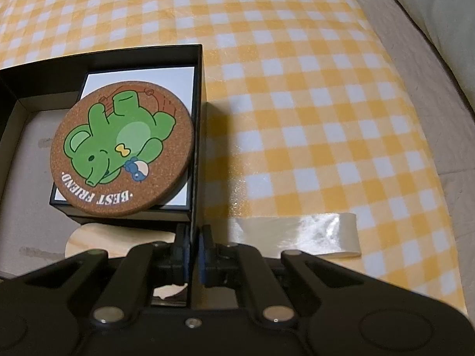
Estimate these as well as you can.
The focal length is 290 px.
Ignore everything else; how wide is the cork coaster at column 121, row 148?
Answer: 3.8 inches
